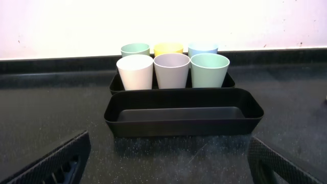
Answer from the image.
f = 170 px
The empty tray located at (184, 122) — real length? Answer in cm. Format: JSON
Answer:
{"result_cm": 27.5}
